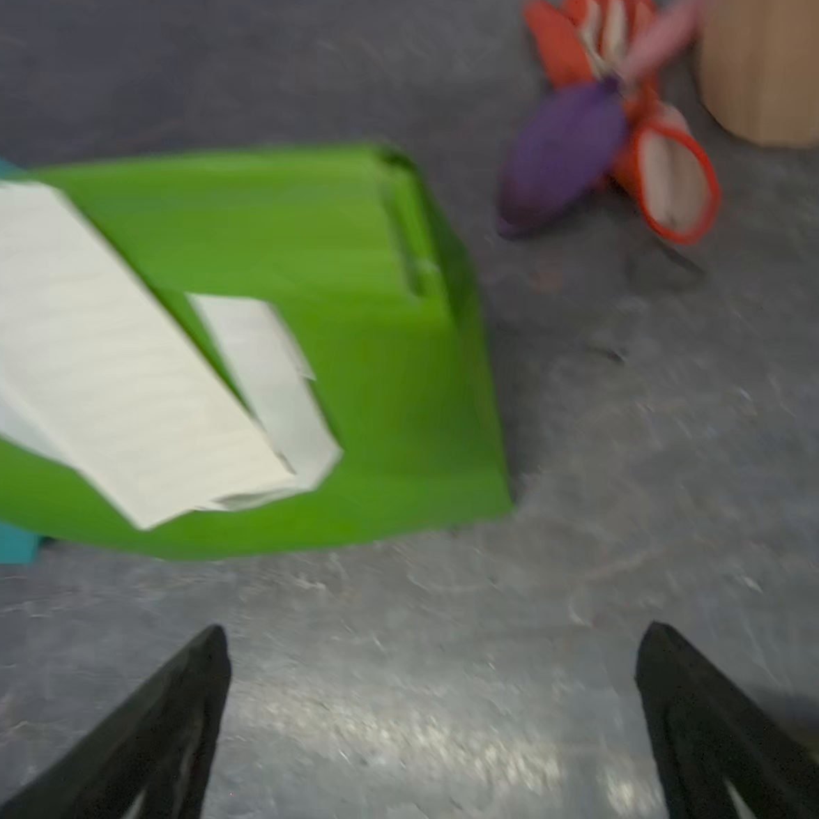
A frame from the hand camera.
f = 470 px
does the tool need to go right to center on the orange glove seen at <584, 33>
yes
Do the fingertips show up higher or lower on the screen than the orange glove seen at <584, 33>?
lower
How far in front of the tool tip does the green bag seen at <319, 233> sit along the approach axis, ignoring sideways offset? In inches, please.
approximately 2.0 inches
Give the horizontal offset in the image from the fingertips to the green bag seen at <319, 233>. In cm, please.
left: 2.8 centimetres
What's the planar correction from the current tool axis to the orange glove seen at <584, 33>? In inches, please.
right: 4.0 inches, up: 5.9 inches
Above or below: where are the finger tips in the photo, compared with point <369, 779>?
above
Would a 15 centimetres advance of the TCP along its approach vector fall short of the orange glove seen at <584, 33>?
yes
